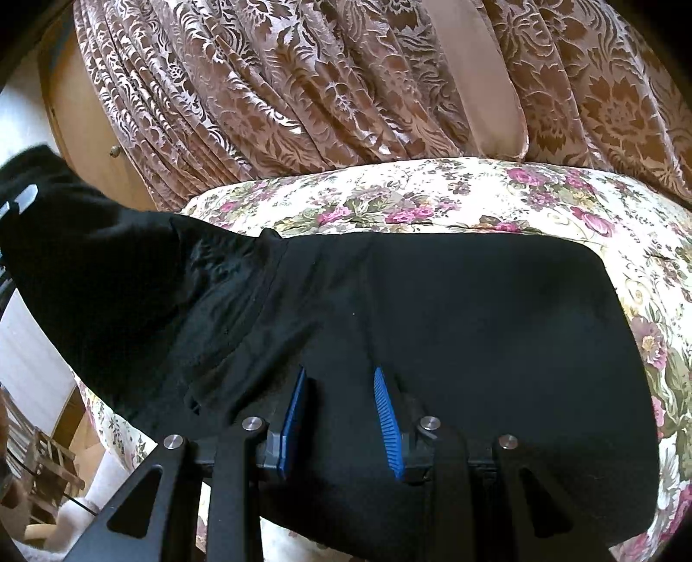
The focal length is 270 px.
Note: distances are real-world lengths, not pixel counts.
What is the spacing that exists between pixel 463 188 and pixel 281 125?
40.5 centimetres

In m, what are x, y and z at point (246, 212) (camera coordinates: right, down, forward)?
(-0.189, -0.179, 0.491)

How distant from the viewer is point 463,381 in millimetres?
119

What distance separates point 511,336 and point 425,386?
56 millimetres

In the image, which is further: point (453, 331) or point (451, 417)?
point (453, 331)

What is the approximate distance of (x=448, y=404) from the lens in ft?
0.371

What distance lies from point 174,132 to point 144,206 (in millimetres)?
543

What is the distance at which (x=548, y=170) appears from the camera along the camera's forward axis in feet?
0.976

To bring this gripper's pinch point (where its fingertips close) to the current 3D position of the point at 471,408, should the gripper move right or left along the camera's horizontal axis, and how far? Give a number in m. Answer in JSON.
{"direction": "right", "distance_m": 0.061}

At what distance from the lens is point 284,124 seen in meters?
0.476

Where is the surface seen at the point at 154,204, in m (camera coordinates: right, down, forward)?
(-0.767, -0.400, 0.849)

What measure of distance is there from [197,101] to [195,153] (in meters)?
0.161

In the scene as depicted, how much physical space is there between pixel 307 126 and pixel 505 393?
580 millimetres

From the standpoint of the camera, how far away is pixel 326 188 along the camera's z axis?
0.432 m

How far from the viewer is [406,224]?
275mm

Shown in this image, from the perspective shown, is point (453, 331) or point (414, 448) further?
point (453, 331)

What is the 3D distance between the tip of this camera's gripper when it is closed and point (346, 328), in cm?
3.7

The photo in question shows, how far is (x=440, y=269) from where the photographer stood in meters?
0.170

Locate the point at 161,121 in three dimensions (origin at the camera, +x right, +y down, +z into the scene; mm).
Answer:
(-505, -508, 489)

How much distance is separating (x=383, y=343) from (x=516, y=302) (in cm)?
8.6

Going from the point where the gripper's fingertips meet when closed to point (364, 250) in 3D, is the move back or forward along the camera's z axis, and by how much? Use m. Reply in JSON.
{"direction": "forward", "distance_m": 0.073}

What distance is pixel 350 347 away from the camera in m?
0.150

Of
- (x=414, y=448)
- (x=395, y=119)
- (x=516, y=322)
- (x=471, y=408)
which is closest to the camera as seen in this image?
(x=414, y=448)

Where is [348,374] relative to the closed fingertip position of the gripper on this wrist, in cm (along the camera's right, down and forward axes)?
(0.3, 0.2, 0.9)

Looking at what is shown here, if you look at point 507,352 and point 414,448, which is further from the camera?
point 507,352

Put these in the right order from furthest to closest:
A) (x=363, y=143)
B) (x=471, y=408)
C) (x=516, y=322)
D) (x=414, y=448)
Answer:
(x=363, y=143) > (x=516, y=322) > (x=471, y=408) > (x=414, y=448)

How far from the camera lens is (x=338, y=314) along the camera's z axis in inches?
6.59
